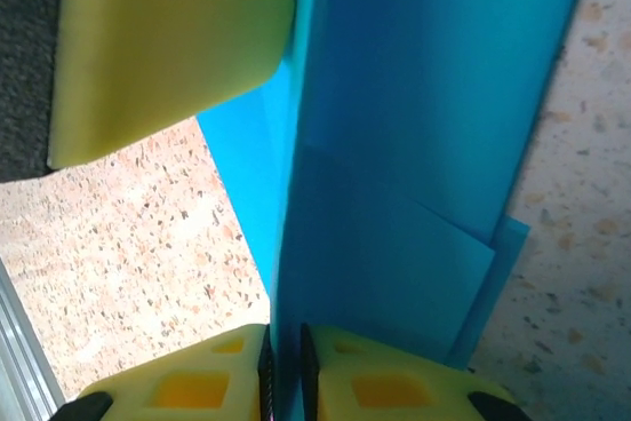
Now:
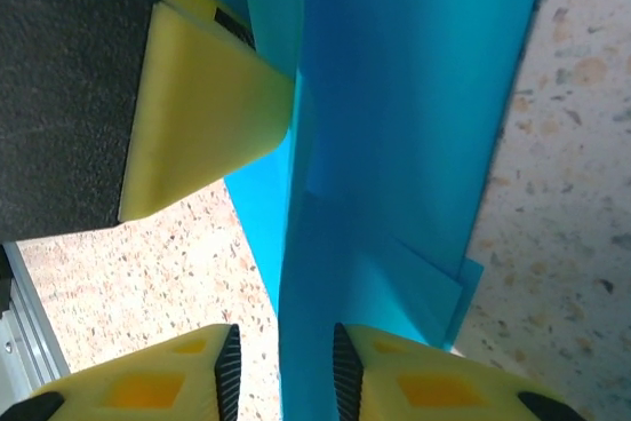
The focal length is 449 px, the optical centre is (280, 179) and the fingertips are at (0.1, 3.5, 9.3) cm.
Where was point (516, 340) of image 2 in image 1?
[570, 317]
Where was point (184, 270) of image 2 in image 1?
[161, 242]
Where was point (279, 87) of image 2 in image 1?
out of view
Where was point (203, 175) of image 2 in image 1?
[169, 110]
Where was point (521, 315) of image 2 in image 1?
[579, 286]
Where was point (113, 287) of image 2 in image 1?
[85, 263]
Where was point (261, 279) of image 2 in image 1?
[248, 249]
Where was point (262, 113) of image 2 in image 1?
[247, 31]
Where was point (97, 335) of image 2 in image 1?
[70, 315]
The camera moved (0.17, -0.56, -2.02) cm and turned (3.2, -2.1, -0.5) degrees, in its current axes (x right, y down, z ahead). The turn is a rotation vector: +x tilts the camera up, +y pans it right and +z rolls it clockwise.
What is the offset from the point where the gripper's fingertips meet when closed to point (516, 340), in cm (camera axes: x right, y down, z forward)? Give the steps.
In image 1: (570, 317)
Lens distortion: small
Corrected for the turn = (570, 317) rotated by (-3.2, 2.1, 0.5) degrees = (599, 352)
Parallax in x = 599 - 516 = 83 px
Pixels from centre = 599 - 280 = 319 px
Depth = (focal length * move right - pixels from centre * move ahead) / parallax = (449 * 0.17 - 319 * (-2.02)) / 83 = (76.33 - (-644.38)) / 83 = 720.71 / 83 = 8.7 cm
Right of the camera = (x - centre x) * depth / focal length = (516 - 280) * 8.7 / 449 = 4.6 cm
Down from the camera = (y - centre y) * depth / focal length = (340 - 179) * 8.7 / 449 = 3.1 cm
Offset = (right, down, depth) - fingertips = (4.6, 3.1, 8.7) - (0.1, 3.5, 9.3) = (4.5, -0.4, -0.6) cm
Would closing now pinch that exact spot? maybe
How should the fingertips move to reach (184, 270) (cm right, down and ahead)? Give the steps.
In image 1: (161, 242)
Lens distortion: small
Corrected for the turn = (161, 242) rotated by (-3.2, 2.1, 0.5) degrees = (177, 266)
Parallax in x = 177 - 184 = -7 px, too small to triangulate
Depth ~ 17.4 cm
Right of the camera = (x - centre x) * depth / focal length = (184 - 280) * 17.4 / 449 = -3.7 cm
Down from the camera = (y - centre y) * depth / focal length = (270 - 179) * 17.4 / 449 = 3.5 cm
Offset = (right, down, depth) - fingertips = (-3.7, 3.5, 17.4) - (0.1, 3.5, 9.3) = (-3.8, 0.0, 8.1) cm
Would closing now pinch that exact spot? no
